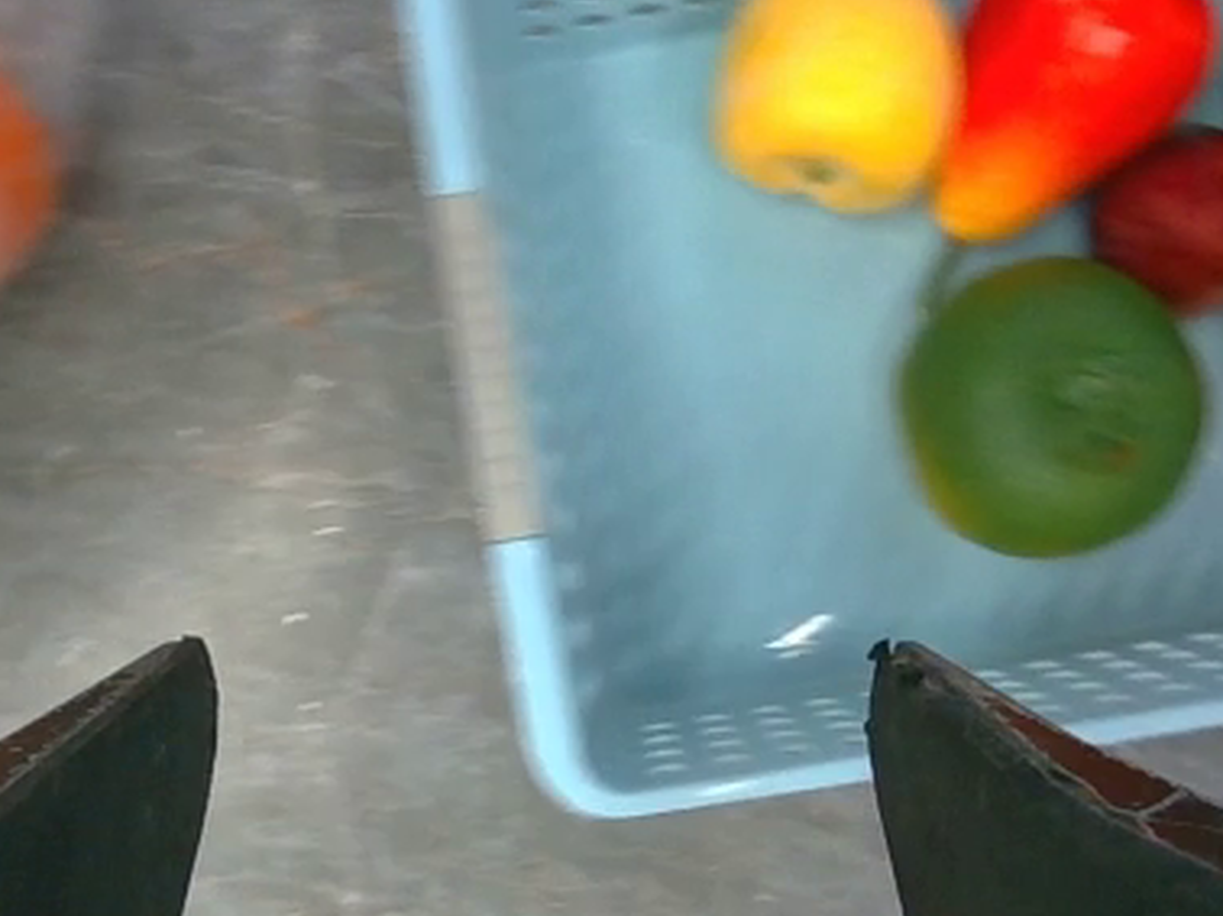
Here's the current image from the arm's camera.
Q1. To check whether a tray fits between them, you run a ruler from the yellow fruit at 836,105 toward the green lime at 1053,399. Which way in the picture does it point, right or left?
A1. Right

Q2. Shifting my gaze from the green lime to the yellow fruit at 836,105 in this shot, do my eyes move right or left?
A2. Left

